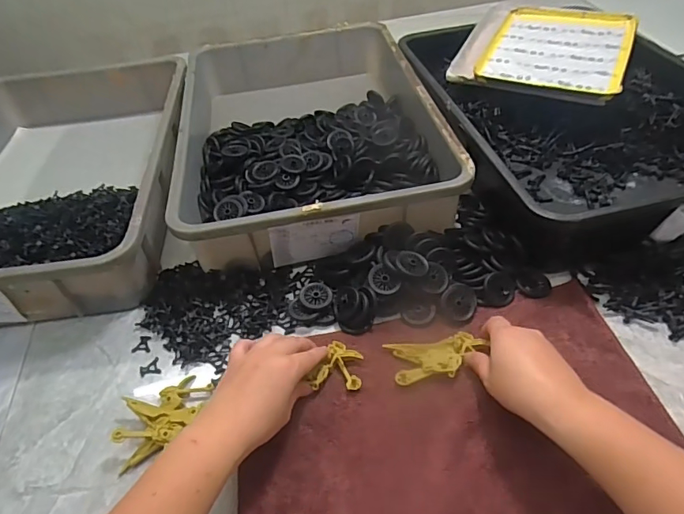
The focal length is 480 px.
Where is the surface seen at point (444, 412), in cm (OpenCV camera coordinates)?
(9.5, 14.4, 44.4)

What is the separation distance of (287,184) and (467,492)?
17.70 inches

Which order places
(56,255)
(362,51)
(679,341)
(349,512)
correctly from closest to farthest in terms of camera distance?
(349,512) < (679,341) < (56,255) < (362,51)

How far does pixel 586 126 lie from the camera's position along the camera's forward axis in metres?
0.717

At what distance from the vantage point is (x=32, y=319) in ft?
1.855

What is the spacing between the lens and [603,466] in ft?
1.073

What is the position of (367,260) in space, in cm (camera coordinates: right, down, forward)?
(2.9, 0.4, 54.5)

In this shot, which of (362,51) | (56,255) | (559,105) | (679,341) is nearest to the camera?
(679,341)

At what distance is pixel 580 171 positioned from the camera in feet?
2.231

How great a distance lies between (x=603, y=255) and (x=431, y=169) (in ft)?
0.775

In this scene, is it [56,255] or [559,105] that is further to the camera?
[559,105]

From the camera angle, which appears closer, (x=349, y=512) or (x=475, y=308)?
(x=349, y=512)

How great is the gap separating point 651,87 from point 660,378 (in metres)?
0.470

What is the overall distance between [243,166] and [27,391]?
0.387 meters

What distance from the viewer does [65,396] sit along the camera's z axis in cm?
50.3

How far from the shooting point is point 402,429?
44.2 centimetres

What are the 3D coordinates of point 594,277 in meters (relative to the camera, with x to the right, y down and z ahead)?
(0.288, 0.023, 0.545)

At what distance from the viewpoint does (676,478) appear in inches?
11.91

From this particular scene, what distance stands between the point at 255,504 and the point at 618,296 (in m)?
0.424

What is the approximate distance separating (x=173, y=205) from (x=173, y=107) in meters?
0.246

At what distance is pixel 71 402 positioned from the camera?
49.7cm

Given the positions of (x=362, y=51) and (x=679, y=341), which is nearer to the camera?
(x=679, y=341)

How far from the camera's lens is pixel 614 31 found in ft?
2.512
